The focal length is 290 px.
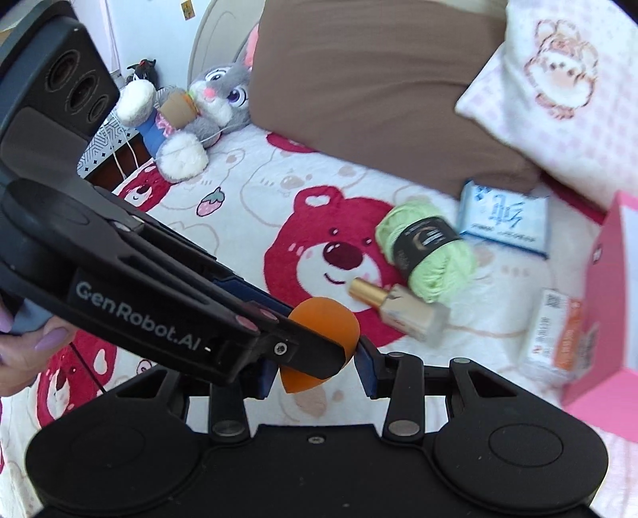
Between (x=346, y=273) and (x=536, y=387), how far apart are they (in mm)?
247

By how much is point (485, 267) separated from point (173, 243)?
313 millimetres

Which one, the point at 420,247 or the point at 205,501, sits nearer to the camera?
the point at 205,501

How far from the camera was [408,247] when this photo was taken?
0.914ft

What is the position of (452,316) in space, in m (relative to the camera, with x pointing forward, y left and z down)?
(0.280, -0.141, 0.041)

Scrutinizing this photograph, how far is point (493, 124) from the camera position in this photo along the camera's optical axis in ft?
0.97

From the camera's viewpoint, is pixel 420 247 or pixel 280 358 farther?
pixel 420 247

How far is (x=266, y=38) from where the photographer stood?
1.596 feet

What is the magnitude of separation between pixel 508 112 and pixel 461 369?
36.4 centimetres

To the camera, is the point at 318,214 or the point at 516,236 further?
the point at 318,214

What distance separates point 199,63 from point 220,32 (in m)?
0.18

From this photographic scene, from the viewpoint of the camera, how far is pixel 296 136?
558 mm

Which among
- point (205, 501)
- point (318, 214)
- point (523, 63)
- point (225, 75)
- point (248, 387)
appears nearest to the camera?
point (205, 501)

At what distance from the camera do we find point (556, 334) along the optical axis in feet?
0.66

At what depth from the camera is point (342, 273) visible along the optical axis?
351 millimetres

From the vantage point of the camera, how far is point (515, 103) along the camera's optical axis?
258 mm

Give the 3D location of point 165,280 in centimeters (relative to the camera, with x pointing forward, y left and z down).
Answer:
(6.7, 3.7, 0.1)

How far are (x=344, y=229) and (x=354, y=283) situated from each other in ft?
0.32

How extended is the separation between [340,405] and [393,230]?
0.18 meters

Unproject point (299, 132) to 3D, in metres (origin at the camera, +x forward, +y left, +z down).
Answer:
(0.542, 0.030, -0.287)

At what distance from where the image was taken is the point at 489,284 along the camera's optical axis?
11.28 inches

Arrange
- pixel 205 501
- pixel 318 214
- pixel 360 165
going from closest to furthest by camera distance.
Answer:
1. pixel 205 501
2. pixel 318 214
3. pixel 360 165

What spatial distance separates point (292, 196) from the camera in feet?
1.54
